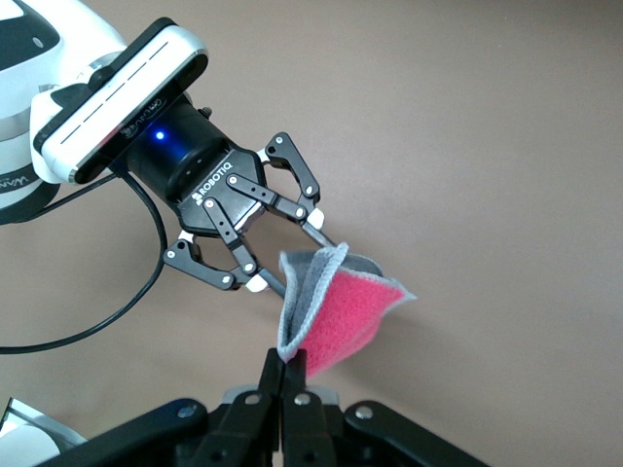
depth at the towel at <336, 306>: 18.0 cm
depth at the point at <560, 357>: 47.4 cm
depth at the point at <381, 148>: 54.0 cm
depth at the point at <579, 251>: 47.8 cm
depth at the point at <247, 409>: 11.3 cm
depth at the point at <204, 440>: 9.2 cm
